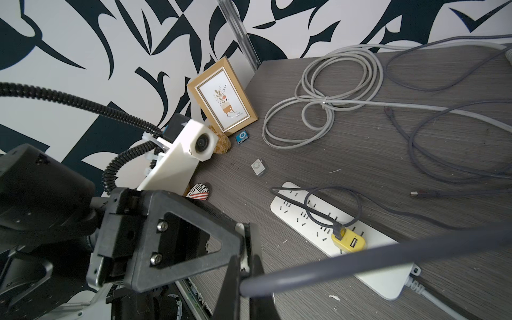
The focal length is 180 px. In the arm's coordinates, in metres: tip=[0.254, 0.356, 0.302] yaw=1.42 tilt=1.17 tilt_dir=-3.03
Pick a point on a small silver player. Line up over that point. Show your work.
Small silver player: pixel (258, 167)
Spot straight below the gripper: (247, 263)
Error right in the image: about -0.128 m (as if seen from straight overhead; perspective puts the point's pixel right of the landing spot)
Error up in the image: about 0.257 m
Image right, in the arm's axes = (cos(yaw), sin(yaw)) = (cos(1.42), sin(1.42)) = (0.150, 0.989)
Image up, in the arm's axes = (-sin(yaw), cos(yaw)) = (-0.989, 0.150)
Move = error right * image right + error up * image up = -0.128 * (0.150, 0.989) + 0.257 * (-0.989, 0.150) = (-0.273, -0.088) m
Target = tip + move = (0.254, 0.356) + (-0.273, -0.088) = (-0.019, 0.268) m
Length of the move = sqrt((-0.273)^2 + (-0.088)^2) = 0.287 m
Lined up before moving (within 0.02 m)? 0.287 >= 0.02, so no
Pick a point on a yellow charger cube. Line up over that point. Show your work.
Yellow charger cube: pixel (348, 242)
Spot straight below the gripper: (247, 263)
Error right in the image: about 0.039 m
Error up in the image: about 0.050 m
Image right, in the arm's axes = (cos(yaw), sin(yaw)) = (cos(1.42), sin(1.42)) = (0.150, 0.989)
Image up, in the arm's axes = (-sin(yaw), cos(yaw)) = (-0.989, 0.150)
Move = error right * image right + error up * image up = 0.039 * (0.150, 0.989) + 0.050 * (-0.989, 0.150) = (-0.044, 0.046) m
Target = tip + move = (0.254, 0.356) + (-0.044, 0.046) = (0.210, 0.402) m
Length of the move = sqrt((-0.044)^2 + 0.046^2) = 0.064 m
Lined up before moving (within 0.02 m)? 0.064 >= 0.02, so no
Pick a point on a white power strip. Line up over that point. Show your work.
White power strip: pixel (294, 211)
Spot straight below the gripper: (247, 263)
Error right in the image: about -0.045 m (as if seen from straight overhead; perspective puts the point's pixel right of the landing spot)
Error up in the image: about 0.123 m
Image right, in the arm's axes = (cos(yaw), sin(yaw)) = (cos(1.42), sin(1.42)) = (0.150, 0.989)
Image up, in the arm's axes = (-sin(yaw), cos(yaw)) = (-0.989, 0.150)
Move = error right * image right + error up * image up = -0.045 * (0.150, 0.989) + 0.123 * (-0.989, 0.150) = (-0.128, -0.026) m
Target = tip + move = (0.254, 0.356) + (-0.128, -0.026) = (0.126, 0.330) m
Length of the move = sqrt((-0.128)^2 + (-0.026)^2) = 0.131 m
Lined up before moving (within 0.02 m)? 0.131 >= 0.02, so no
